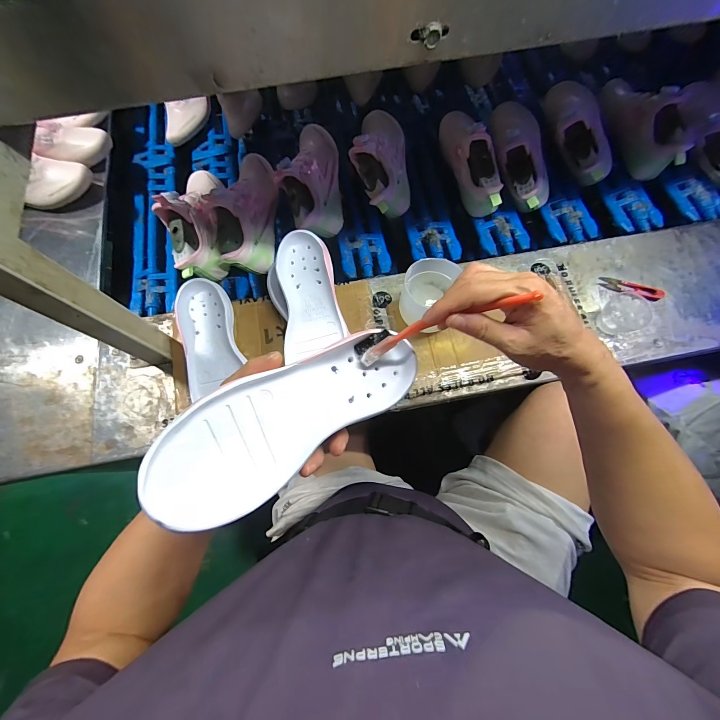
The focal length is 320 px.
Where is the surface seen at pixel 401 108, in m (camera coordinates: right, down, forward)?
(0.098, -0.595, 0.761)

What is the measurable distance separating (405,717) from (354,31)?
0.472 metres

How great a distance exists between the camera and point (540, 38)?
302mm

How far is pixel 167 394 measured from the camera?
517mm

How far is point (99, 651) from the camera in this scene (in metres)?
0.272

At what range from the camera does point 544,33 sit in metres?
0.299

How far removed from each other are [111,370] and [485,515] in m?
0.621

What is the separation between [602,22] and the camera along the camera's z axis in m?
0.299

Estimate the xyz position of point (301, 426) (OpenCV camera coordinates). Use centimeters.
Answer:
(-5.3, 6.0, 29.2)

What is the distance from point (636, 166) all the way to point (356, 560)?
2.934 ft

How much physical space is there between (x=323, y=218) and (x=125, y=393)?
450 millimetres

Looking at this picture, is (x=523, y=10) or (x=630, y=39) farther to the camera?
(x=630, y=39)

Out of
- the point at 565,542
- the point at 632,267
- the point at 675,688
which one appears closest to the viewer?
the point at 675,688

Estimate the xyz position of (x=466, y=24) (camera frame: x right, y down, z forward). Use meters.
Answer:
(0.093, -0.295, 0.283)

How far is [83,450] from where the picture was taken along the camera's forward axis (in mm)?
495

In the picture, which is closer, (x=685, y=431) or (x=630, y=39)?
(x=685, y=431)

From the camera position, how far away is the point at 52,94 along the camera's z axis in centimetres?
27.5

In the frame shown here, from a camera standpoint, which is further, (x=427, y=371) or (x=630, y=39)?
(x=630, y=39)

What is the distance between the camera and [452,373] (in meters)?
0.515

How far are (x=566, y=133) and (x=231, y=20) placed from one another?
657mm

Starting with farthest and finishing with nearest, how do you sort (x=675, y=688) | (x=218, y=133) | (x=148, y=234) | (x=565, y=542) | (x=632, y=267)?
(x=218, y=133) → (x=148, y=234) → (x=632, y=267) → (x=565, y=542) → (x=675, y=688)

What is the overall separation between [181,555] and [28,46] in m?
0.441

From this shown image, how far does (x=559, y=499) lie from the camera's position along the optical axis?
1.456 feet
